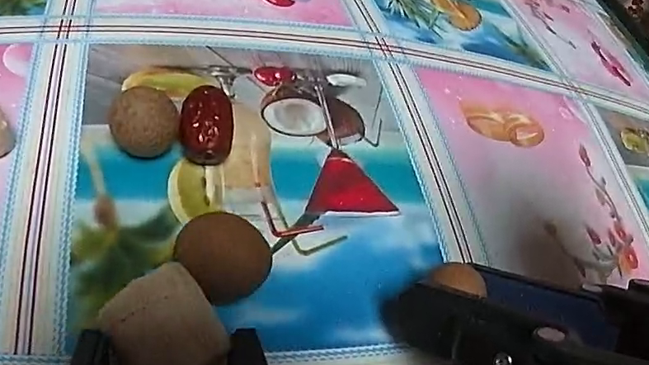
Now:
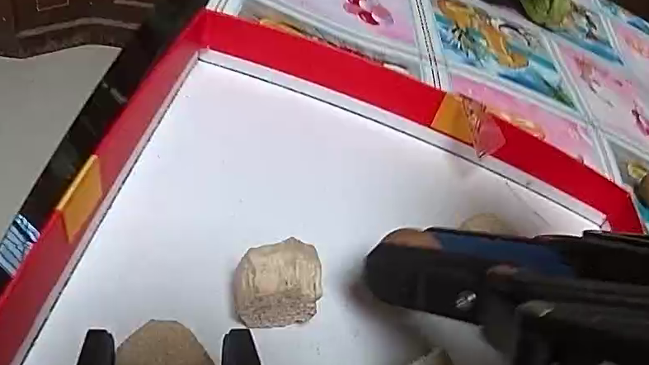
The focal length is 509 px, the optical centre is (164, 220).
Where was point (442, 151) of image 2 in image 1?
out of view
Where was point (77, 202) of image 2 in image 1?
out of view
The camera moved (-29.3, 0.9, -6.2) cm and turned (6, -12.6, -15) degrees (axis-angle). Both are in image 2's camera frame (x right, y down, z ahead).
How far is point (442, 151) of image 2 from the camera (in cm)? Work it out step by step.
Same point in image 1: out of view, so can't triangulate
Depth by eye ≈ 22.4 cm
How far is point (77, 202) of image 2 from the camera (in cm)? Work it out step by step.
Same point in image 1: out of view, so can't triangulate
Depth by eye ≈ 15.5 cm
